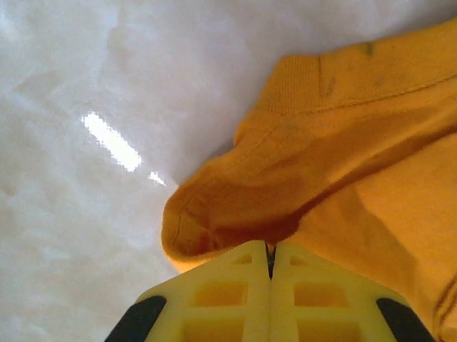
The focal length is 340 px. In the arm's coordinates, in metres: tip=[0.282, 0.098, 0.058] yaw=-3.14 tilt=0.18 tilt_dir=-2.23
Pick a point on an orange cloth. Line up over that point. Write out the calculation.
Orange cloth: pixel (393, 154)
Spot straight below the gripper: (259, 193)
Error right in the picture ≈ 0.053 m
Error up in the picture ≈ 0.014 m
Picture right, in the arm's axes = (cos(yaw), sin(yaw)) = (cos(-3.14), sin(-3.14)) = (-1.000, -0.002)
Picture up, in the arm's axes = (-sin(yaw), cos(yaw)) = (0.002, -1.000)
Move = error right × picture right + error up × picture up = 0.053 × (-1.000, -0.002) + 0.014 × (0.002, -1.000) = (-0.053, -0.014) m
Goal = tip + move = (0.282, 0.098) + (-0.053, -0.014) = (0.229, 0.084) m
Length of the move = √((-0.053)² + (-0.014)²) = 0.055 m
Lined up to begin with (within 0.02 m)? 0.055 ≥ 0.02, so no
